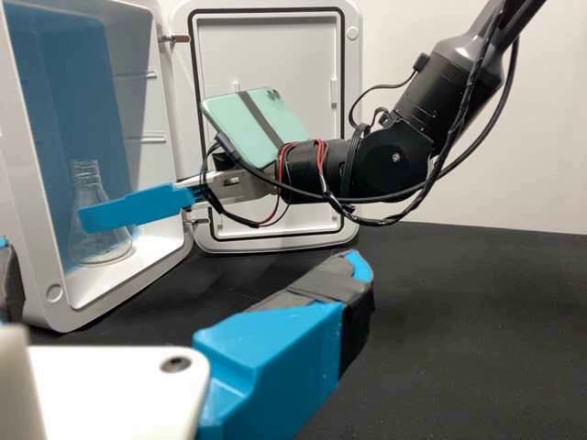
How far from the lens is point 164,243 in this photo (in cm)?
63.4

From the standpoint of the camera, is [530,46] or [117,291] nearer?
[117,291]

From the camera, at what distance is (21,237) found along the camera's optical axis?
15.75 inches

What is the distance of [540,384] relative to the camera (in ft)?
1.169

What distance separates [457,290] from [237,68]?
1.372ft

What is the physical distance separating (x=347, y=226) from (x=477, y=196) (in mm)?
255

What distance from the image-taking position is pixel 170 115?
0.585m

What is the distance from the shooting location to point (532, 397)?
13.49 inches

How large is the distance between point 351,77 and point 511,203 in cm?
36.7

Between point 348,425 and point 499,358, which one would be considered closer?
point 348,425

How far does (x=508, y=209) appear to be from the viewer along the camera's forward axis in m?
0.724

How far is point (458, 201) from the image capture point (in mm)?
745

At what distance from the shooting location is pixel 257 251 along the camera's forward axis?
2.153ft

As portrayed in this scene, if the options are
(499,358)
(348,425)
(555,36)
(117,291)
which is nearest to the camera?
(348,425)

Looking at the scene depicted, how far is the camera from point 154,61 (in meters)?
0.564

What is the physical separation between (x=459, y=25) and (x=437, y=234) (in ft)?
1.107

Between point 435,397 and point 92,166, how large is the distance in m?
0.495

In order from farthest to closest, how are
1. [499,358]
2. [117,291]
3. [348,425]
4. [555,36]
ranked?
1. [555,36]
2. [117,291]
3. [499,358]
4. [348,425]

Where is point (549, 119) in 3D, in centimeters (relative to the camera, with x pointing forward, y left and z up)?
(67.0, -41.6, 16.4)

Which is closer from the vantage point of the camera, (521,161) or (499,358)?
(499,358)

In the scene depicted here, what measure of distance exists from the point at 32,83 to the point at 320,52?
421 millimetres

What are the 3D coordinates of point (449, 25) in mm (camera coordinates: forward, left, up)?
(662, -252, 313)

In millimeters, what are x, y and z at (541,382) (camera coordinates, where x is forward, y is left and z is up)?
(359, -215, -139)
